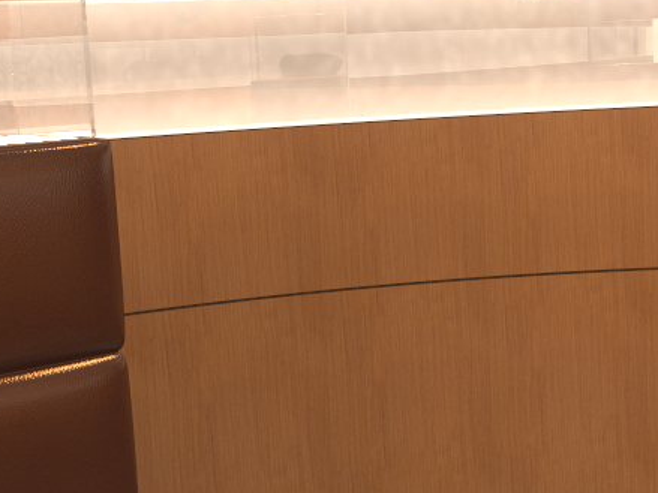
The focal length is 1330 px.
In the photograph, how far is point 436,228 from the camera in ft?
13.7

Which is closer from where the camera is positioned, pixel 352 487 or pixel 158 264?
pixel 158 264

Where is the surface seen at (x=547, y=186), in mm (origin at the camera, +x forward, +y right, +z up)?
(4185, 692, 190)

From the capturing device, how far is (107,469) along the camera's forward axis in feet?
9.92

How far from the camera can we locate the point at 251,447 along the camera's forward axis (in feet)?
13.5

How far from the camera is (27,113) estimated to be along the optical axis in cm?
289

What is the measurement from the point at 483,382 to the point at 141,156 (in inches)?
51.5

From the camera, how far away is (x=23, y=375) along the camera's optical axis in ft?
9.54

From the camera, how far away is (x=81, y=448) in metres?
2.98

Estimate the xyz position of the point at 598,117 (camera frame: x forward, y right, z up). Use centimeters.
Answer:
(416, 85, 41)

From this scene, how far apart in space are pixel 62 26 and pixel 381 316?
1626 millimetres

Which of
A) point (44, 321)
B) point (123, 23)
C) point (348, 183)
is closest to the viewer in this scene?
point (44, 321)

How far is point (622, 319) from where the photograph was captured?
425 cm

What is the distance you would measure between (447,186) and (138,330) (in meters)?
1.05

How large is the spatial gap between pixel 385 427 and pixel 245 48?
4.17ft

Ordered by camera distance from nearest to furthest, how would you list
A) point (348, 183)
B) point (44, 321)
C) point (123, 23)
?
point (44, 321)
point (123, 23)
point (348, 183)

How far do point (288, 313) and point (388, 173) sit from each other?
0.54 metres

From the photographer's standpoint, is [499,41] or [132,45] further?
[499,41]

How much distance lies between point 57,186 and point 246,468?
151 centimetres

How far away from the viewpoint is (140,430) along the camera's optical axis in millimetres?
3978

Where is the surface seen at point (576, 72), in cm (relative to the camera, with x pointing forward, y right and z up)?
(414, 77, 54)

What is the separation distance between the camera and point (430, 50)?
4099 millimetres

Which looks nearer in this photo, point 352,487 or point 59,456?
point 59,456
